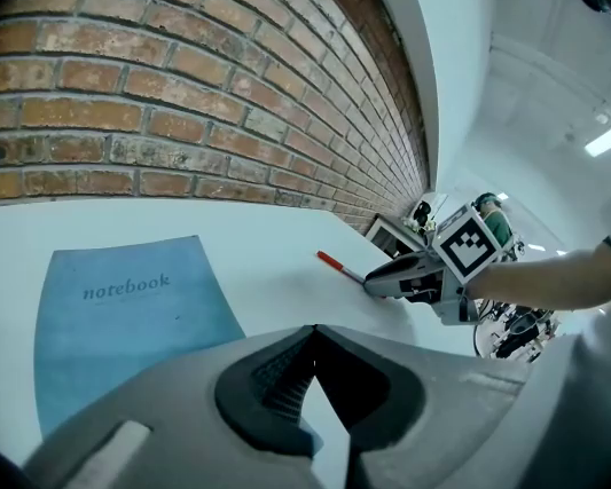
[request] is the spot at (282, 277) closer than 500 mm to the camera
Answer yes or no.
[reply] Yes.
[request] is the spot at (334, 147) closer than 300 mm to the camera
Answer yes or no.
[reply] No.
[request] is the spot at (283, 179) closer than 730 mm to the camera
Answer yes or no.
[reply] Yes.
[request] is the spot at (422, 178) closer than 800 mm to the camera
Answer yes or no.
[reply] No.
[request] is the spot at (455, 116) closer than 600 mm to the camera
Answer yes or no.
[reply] No.
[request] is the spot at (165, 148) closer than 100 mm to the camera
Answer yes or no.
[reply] No.
